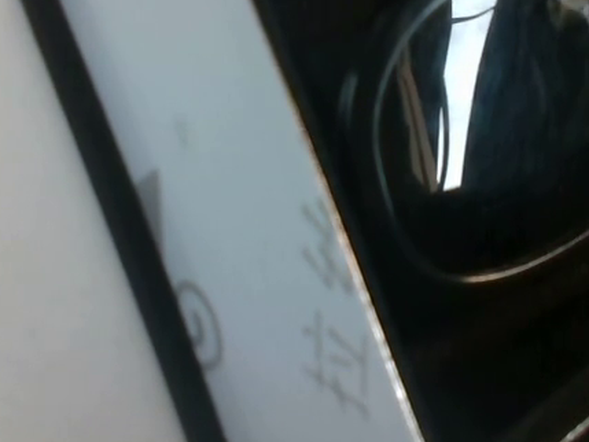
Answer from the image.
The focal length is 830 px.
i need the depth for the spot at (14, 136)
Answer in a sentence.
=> Along the camera's viewing axis, the spot at (14, 136) is 8.6cm out.
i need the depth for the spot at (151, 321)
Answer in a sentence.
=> Along the camera's viewing axis, the spot at (151, 321) is 8.7cm out.
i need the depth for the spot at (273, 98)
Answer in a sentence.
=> Along the camera's viewing axis, the spot at (273, 98) is 6.4cm out.
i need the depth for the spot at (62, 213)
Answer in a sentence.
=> Along the camera's viewing axis, the spot at (62, 213) is 8.7cm out.
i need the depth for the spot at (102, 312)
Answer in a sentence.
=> Along the camera's viewing axis, the spot at (102, 312) is 8.7cm out.
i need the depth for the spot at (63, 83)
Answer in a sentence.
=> Along the camera's viewing axis, the spot at (63, 83) is 8.8cm out.
